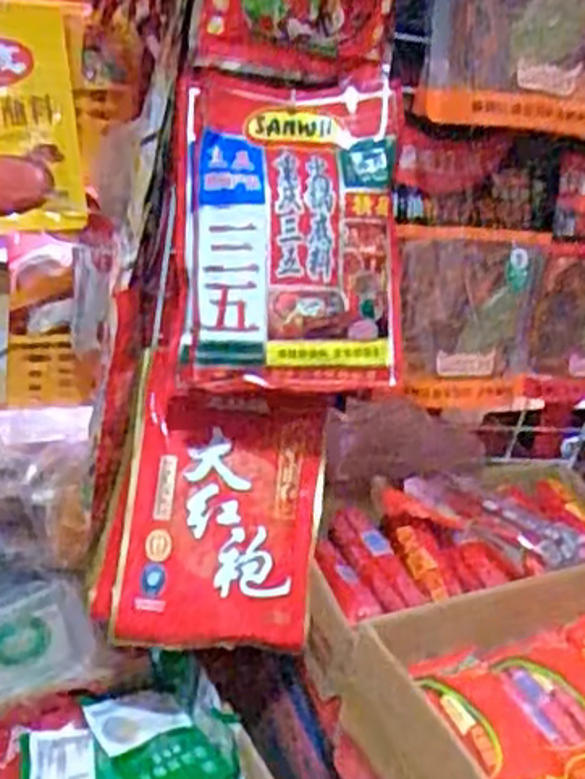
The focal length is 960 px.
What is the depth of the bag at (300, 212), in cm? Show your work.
Edges: (286, 85), (286, 386)
True span ≈ 24.3 cm
Span in the image = 386 − 85 = 301 px
Distance from the camera = focal length × true span / span in the image = 960 × 24.3 / 301 = 77.5 cm
